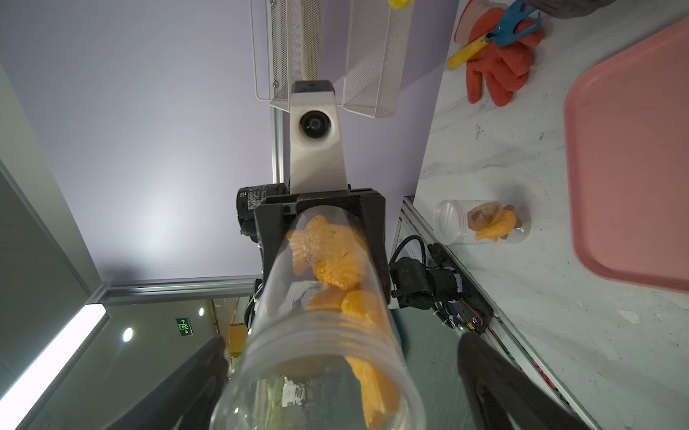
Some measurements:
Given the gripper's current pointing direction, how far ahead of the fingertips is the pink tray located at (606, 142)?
20.9 cm
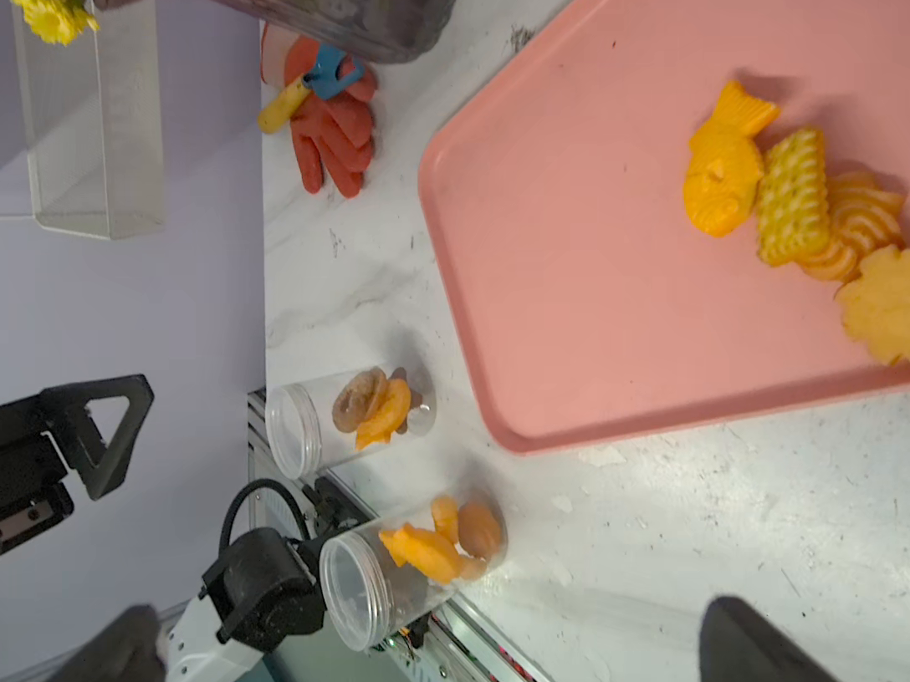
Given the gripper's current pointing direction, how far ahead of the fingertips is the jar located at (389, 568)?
19.4 cm
